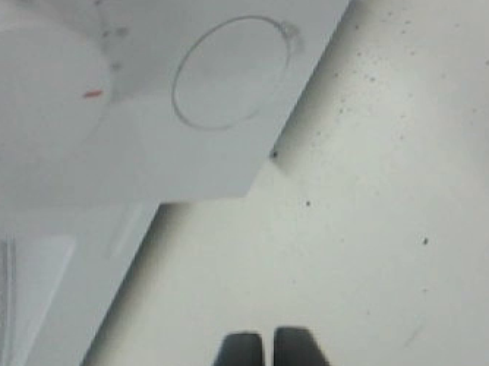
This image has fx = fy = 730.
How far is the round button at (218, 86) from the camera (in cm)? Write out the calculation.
True span ≈ 3.3 cm
Endpoints: (184, 121), (278, 27)
Apparent span = sqrt((278 - 184)^2 + (121 - 27)^2) = 133 px
Distance = focal length * true span / apparent span = 730 * 3.3 / 133 = 18.1 cm
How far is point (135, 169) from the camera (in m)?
0.190
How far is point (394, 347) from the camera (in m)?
0.203
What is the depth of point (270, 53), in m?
0.185
